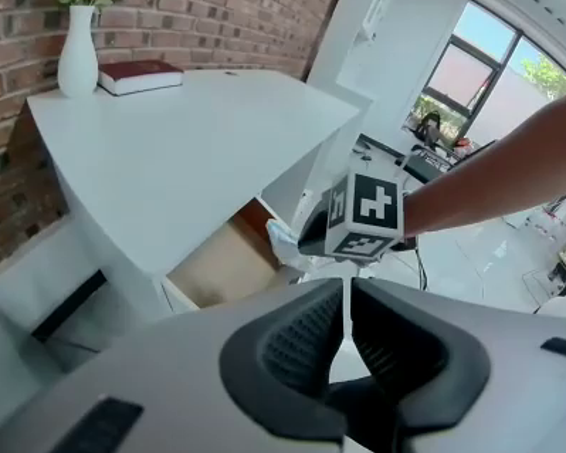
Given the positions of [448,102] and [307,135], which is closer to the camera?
[307,135]

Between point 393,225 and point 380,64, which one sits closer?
point 393,225

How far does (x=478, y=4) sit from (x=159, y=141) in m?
3.703

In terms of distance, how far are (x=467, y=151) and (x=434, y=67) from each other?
1266 millimetres

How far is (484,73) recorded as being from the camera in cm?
151.1

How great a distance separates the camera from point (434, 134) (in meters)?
2.116

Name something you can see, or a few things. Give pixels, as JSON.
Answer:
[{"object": "red book", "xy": [139, 75]}]

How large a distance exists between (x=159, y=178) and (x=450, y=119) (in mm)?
3348

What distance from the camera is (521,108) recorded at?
146.3 centimetres

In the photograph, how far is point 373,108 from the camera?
2.323m

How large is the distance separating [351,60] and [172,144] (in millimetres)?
2062

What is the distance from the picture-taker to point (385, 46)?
5.843 feet

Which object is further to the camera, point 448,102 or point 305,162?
point 448,102

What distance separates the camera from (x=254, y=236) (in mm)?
675

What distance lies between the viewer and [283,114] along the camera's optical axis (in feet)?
2.142

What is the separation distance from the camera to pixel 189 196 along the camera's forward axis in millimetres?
328

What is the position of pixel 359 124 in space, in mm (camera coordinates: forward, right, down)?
(1622, 635, -880)

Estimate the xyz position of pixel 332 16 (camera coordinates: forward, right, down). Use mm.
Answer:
(1162, 280, -1643)
